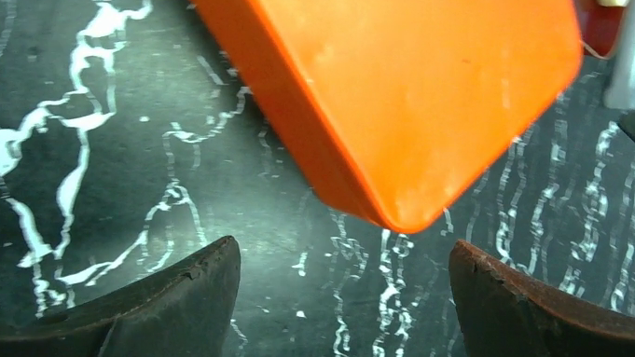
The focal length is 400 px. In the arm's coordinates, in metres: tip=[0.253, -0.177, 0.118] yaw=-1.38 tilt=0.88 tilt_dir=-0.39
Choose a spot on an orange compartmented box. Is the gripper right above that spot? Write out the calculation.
Orange compartmented box: pixel (405, 66)
Spot straight below the gripper: (248, 204)
Offset right in the picture: about 0.056 m
Offset up in the picture: about 0.073 m
Picture right, in the arm's axes = (cos(yaw), sin(yaw)) = (cos(-1.38), sin(-1.38)) = (0.190, -0.982)
Picture up, in the arm's axes = (-sin(yaw), cos(yaw)) = (0.982, 0.190)
Move = offset right * picture right + offset up * picture up = 0.056 * (0.190, -0.982) + 0.073 * (0.982, 0.190) = (0.082, -0.041) m
New position = tip + move = (0.253, -0.177) + (0.082, -0.041) = (0.335, -0.218) m
Length of the move = sqrt(0.082^2 + (-0.041)^2) = 0.092 m
Lined up (within 0.02 m)? 0.092 >= 0.02, so no
